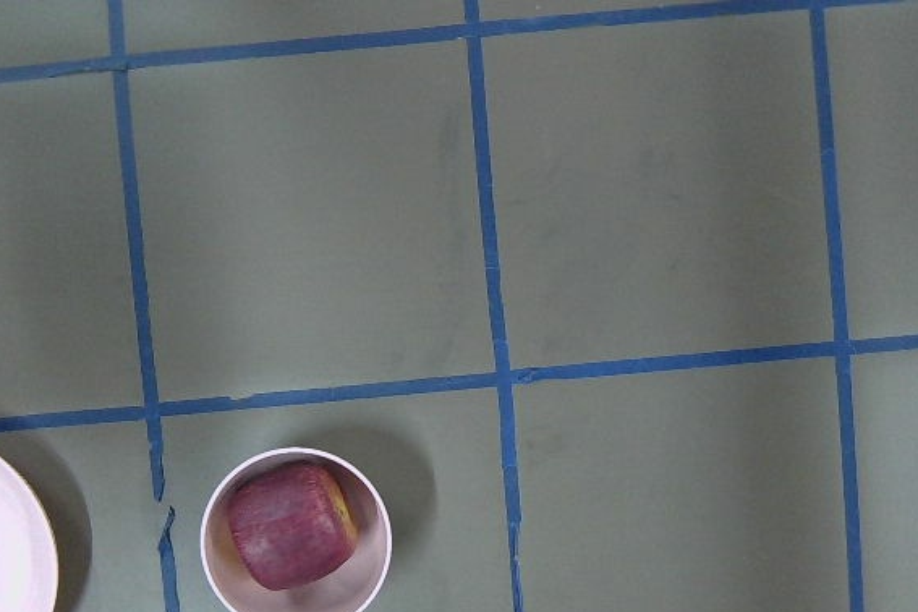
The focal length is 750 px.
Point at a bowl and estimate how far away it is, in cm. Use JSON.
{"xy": [323, 606], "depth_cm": 49.6}
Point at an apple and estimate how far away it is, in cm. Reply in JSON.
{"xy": [293, 533], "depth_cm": 47.0}
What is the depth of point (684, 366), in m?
0.517
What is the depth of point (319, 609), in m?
0.494
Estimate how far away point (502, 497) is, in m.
0.521
